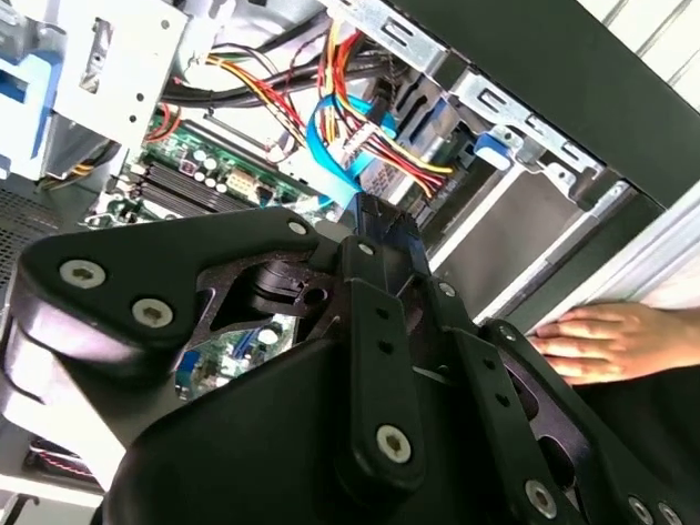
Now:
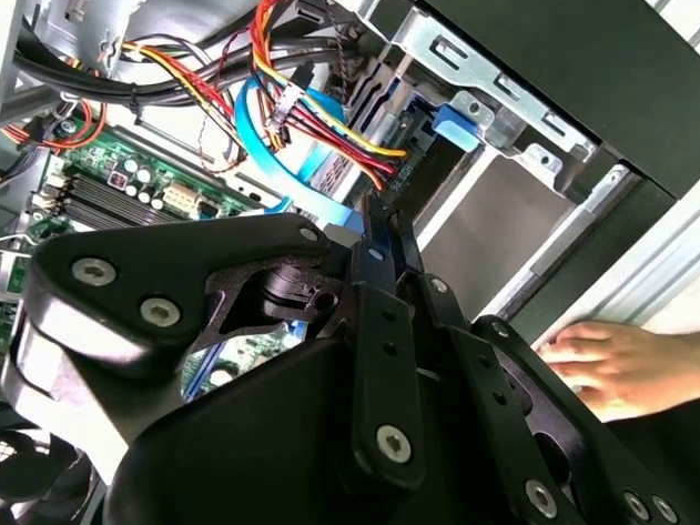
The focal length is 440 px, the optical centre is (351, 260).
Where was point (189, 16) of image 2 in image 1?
[254, 25]
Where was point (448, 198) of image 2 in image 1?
[482, 202]
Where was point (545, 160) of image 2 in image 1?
[562, 175]
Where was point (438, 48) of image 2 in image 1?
[484, 97]
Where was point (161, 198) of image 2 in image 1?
[224, 182]
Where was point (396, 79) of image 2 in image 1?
[442, 99]
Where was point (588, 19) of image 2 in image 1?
[601, 78]
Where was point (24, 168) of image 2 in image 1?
[110, 157]
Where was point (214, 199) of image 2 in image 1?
[269, 183]
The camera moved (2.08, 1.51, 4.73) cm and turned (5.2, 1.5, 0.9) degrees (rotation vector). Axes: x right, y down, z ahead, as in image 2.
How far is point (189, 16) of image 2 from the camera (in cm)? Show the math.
In image 1: (254, 25)
Lens distortion: small
Corrected for the turn = (254, 25) rotated by (-5.2, -1.5, -0.9) degrees = (243, 74)
Shift in y = 74 − 16 = 58 px
Pixels from centre = 74 − 260 = -186 px
Depth = (focal length × move down − pixels from centre × move ahead) / shift = (440 × 1.51 − (-186) × 4.73) / 58 = (664.4 − (-879.78)) / 58 = 1544.18 / 58 = 26.6 cm
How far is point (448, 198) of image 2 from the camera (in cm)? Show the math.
In image 1: (482, 202)
Lens distortion: small
Corrected for the turn = (482, 202) rotated by (-5.2, -1.5, -0.9) degrees = (468, 241)
Shift in y = 241 − 198 = 43 px
Pixels from centre = 241 − 260 = -19 px
Depth = (focal length × move down − pixels from centre × move ahead) / shift = (440 × 1.51 − (-19) × 4.73) / 43 = (664.4 − (-89.87)) / 43 = 754.27 / 43 = 17.5 cm
